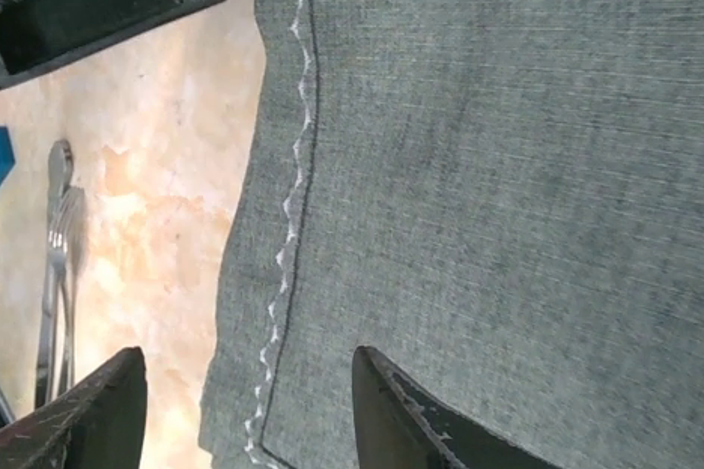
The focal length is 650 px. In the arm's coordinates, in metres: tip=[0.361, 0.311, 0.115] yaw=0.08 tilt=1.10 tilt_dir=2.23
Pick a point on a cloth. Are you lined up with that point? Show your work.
Cloth: at (573, 199)
Spot straight below the gripper: (465, 330)
Error right in the picture: about 0.035 m
Error up in the picture: about 0.041 m
Picture right, in the arm's axes = (cos(yaw), sin(yaw)) = (cos(0.08), sin(0.08)) = (0.997, 0.080)
Picture up, in the arm's axes = (-sin(yaw), cos(yaw)) = (-0.080, 0.997)
Move = error right * picture right + error up * picture up = 0.035 * (0.997, 0.080) + 0.041 * (-0.080, 0.997) = (0.032, 0.044) m
Target = tip + move = (0.361, 0.311) + (0.032, 0.044) = (0.393, 0.355) m
Distance to move = sqrt(0.032^2 + 0.044^2) = 0.054 m
Lined up (within 0.02 m)? 0.054 >= 0.02, so no
